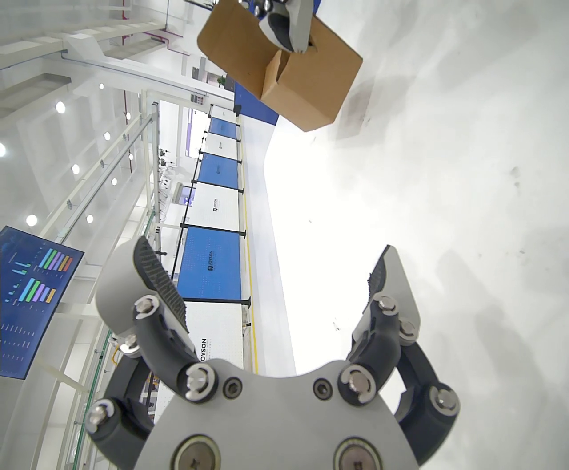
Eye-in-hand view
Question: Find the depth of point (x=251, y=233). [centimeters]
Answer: 365.9 centimeters

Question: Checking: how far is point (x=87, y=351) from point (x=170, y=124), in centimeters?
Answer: 683.6 centimeters

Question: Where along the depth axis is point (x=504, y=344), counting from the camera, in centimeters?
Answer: 11.4 centimeters

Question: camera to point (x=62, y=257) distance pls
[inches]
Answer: 100.6 inches

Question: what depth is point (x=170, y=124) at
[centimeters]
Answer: 654.4 centimeters

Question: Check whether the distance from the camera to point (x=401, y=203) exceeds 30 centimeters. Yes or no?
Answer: no

